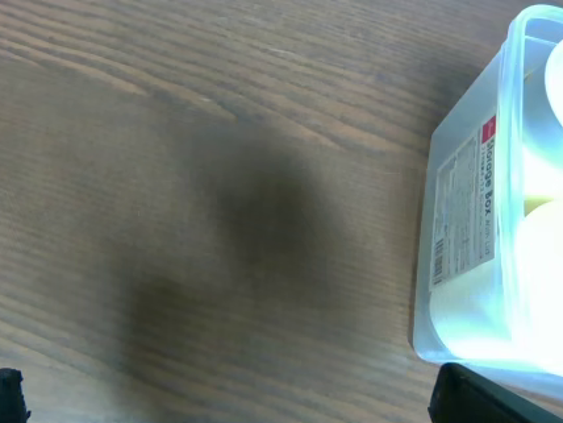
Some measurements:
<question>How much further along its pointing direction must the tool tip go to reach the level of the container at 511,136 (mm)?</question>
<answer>~124mm.</answer>
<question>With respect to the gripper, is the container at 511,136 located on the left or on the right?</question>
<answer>Right.</answer>
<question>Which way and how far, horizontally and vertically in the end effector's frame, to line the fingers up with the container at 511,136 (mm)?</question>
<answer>Right by 133mm, up by 29mm.</answer>
